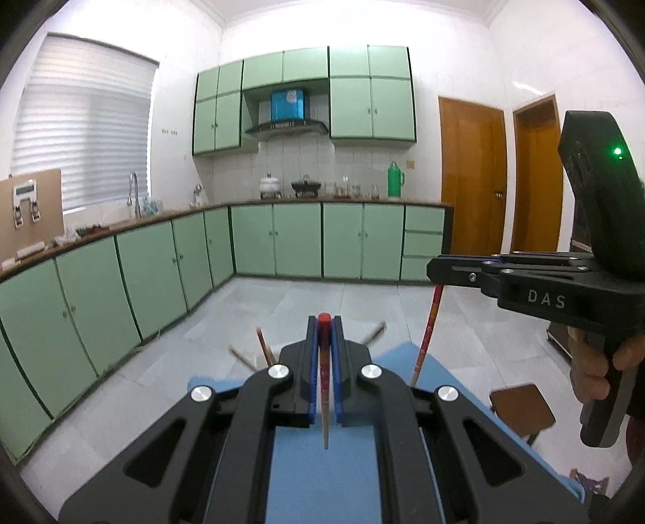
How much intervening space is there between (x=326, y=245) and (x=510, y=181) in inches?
91.72

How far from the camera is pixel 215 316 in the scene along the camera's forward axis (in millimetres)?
1698

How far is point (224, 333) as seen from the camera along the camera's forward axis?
148.7cm

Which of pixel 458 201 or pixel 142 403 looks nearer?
pixel 142 403

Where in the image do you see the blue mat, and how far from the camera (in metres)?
(323, 476), 0.267 metres

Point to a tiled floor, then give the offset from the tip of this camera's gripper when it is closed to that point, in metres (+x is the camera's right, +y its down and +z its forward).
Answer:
(282,306), offset (-0.320, 0.295, 1.752)

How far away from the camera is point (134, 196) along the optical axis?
150.9cm

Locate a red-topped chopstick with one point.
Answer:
(325, 403)

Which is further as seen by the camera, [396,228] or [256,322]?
[396,228]

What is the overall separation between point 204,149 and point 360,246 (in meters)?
1.96

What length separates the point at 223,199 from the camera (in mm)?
2845

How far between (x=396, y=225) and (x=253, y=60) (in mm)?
2271

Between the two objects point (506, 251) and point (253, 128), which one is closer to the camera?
point (253, 128)

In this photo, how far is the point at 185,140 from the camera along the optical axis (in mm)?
2129

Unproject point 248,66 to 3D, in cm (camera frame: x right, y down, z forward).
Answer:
(-80.0, -208.2, 189.3)

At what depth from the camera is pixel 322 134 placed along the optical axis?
2430 mm

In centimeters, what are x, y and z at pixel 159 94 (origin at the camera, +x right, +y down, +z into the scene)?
(-158.8, -163.7, 154.9)

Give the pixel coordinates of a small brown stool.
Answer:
(520, 407)

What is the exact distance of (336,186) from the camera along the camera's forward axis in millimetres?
2241

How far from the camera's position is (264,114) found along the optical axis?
2456mm

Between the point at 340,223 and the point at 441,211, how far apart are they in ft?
3.02
